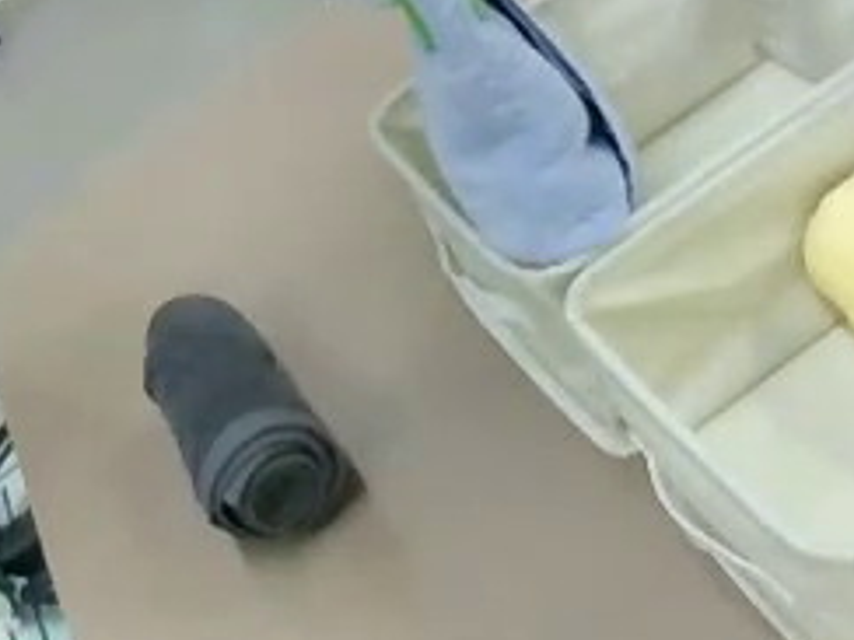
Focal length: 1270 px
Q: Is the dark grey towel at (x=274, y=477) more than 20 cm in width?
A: no
